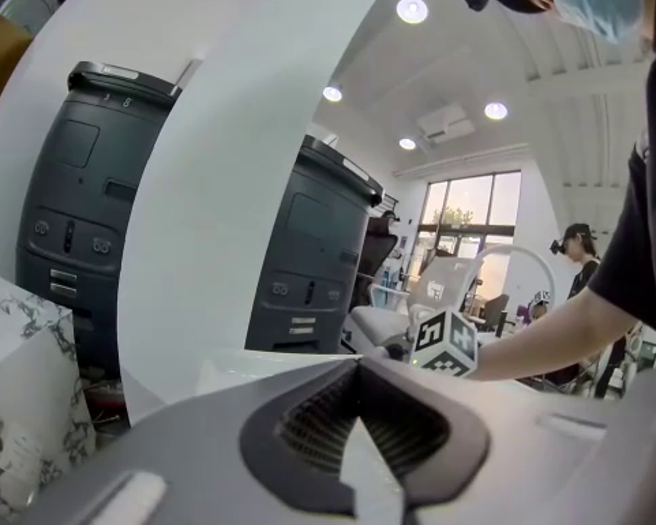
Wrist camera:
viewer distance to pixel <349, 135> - 5534 mm
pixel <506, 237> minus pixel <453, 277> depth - 2850 mm
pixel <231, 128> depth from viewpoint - 269 mm
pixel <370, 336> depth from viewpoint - 909 mm
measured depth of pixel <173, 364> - 279 mm
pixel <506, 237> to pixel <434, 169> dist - 3146 mm
